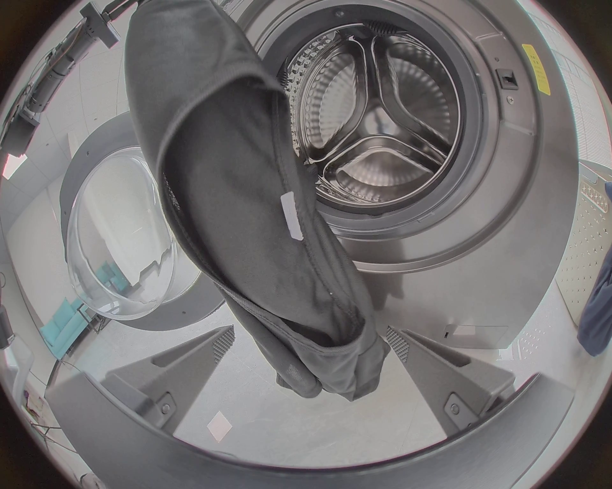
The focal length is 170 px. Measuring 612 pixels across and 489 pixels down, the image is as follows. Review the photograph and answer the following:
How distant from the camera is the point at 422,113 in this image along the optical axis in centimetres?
27.9

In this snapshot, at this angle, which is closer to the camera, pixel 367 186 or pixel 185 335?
pixel 367 186

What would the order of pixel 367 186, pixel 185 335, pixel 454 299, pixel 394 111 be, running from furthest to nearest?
pixel 185 335 > pixel 367 186 > pixel 394 111 > pixel 454 299

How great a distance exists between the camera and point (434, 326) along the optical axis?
0.249 metres

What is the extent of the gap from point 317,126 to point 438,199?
0.451 m

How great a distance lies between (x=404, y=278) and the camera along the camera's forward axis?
23.3 cm

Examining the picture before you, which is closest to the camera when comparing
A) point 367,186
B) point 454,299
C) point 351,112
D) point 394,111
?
point 454,299

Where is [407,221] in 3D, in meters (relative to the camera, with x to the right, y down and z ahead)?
(0.126, -0.029, 0.188)

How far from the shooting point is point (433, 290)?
213mm

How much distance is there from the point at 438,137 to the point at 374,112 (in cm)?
17.1

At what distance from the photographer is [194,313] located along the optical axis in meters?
0.289

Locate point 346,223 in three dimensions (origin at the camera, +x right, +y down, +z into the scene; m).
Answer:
(0.060, -0.032, 0.246)

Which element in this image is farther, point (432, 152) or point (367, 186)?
point (367, 186)

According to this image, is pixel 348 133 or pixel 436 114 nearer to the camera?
pixel 436 114

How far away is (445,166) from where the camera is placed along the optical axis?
0.170 metres

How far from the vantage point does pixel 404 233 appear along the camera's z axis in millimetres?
200

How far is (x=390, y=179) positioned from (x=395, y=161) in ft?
0.174

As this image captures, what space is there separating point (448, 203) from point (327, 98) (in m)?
0.456

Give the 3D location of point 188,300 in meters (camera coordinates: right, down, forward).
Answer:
(-0.236, 0.111, 0.276)

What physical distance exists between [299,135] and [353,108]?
199 mm

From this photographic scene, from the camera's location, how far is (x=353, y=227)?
24.2cm

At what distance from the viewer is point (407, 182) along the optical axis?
39.8 cm

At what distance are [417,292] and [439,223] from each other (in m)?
0.124
